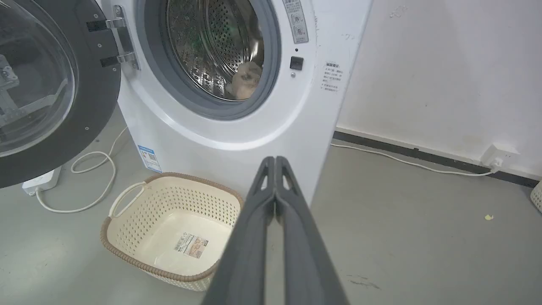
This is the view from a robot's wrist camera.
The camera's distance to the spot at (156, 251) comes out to 565 mm.
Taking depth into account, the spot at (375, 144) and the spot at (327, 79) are 735 mm apart.
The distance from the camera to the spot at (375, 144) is 969 mm.
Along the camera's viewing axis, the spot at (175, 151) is 639 mm out.
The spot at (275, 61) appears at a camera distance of 389 mm.
